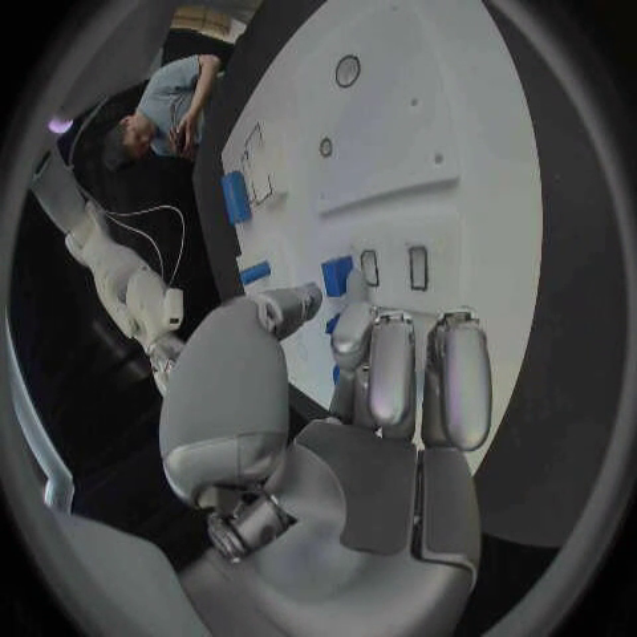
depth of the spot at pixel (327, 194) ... 13 cm
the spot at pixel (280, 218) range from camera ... 19 cm
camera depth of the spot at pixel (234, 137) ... 20 cm
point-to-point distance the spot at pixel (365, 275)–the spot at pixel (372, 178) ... 6 cm
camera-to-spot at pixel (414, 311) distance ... 12 cm
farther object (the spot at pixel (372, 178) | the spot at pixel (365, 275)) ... the spot at pixel (365, 275)
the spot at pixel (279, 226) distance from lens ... 20 cm
